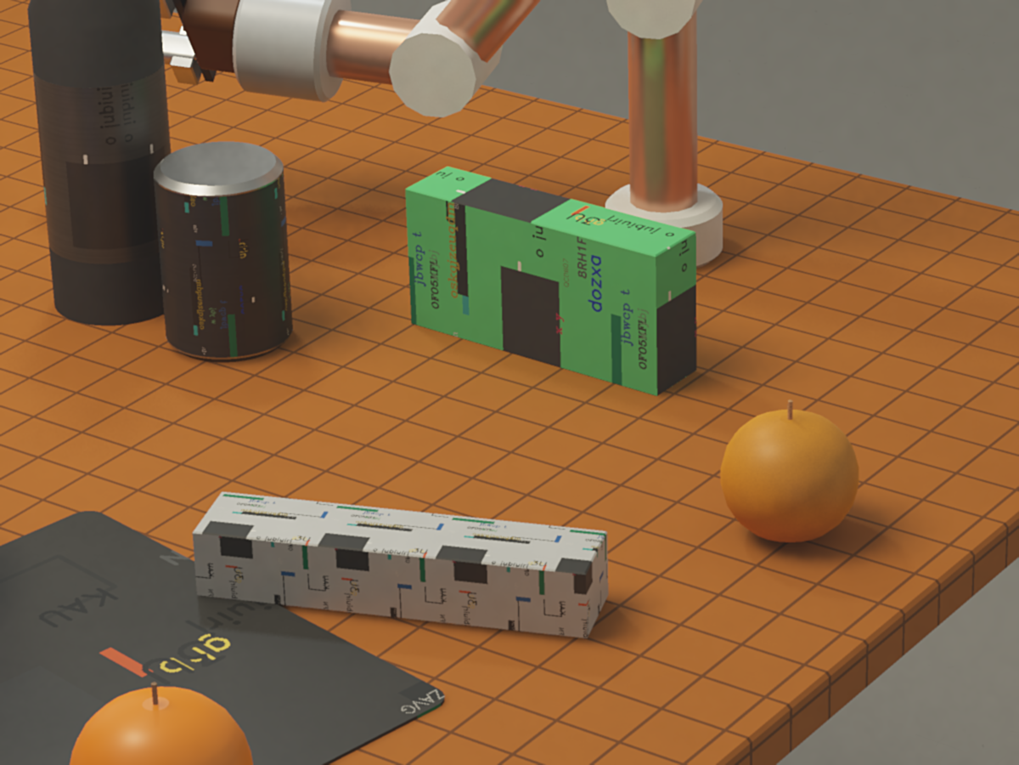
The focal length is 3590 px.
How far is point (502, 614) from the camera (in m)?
1.77
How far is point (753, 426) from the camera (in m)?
1.84
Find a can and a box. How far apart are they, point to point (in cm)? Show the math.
Can: at (223, 251), depth ~ 203.3 cm
Box: at (402, 564), depth ~ 177.7 cm
Difference across the image ~ 19.7 cm
Depth difference = 203.3 - 177.7 = 25.6 cm
Straight-line distance = sqrt(difference across the image**2 + depth difference**2) = sqrt(19.7**2 + 25.6**2) = 32.3 cm
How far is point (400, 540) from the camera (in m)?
1.79
